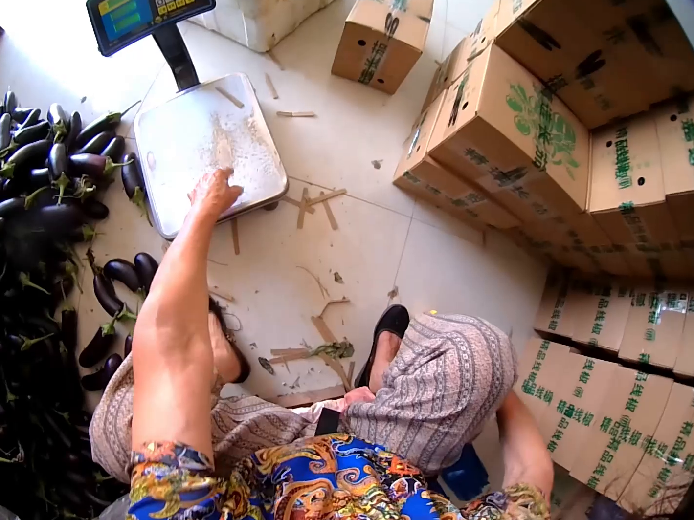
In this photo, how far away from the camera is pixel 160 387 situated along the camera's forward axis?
0.669 feet

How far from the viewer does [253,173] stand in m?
0.578

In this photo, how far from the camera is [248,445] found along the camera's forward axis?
0.353m

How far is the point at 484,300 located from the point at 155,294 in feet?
2.604

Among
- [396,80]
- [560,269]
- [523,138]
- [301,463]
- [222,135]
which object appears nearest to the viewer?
[301,463]

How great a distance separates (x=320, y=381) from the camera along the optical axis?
68.9 centimetres

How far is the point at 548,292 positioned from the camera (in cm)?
80.4

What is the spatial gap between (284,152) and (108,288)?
56.1 cm

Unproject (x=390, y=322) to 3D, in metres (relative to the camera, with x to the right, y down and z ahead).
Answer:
(0.105, 0.147, 0.698)

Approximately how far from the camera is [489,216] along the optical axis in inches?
25.63

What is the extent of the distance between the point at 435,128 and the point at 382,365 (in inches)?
20.26

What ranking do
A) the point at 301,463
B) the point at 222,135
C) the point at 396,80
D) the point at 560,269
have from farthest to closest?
the point at 560,269
the point at 396,80
the point at 222,135
the point at 301,463

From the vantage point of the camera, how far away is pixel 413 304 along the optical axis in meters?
0.740

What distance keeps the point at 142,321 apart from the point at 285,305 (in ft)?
1.462

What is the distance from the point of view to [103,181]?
53.5 centimetres

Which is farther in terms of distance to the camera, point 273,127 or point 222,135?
point 273,127

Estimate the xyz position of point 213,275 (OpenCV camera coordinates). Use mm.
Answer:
(-307, 36, 646)

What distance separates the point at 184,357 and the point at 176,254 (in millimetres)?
122

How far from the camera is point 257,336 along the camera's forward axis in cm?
66.5

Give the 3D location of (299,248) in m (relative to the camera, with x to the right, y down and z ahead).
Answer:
(-0.109, -0.026, 0.684)

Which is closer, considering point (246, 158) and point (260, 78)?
point (246, 158)

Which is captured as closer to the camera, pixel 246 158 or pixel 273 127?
pixel 246 158

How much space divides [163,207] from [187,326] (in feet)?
1.279
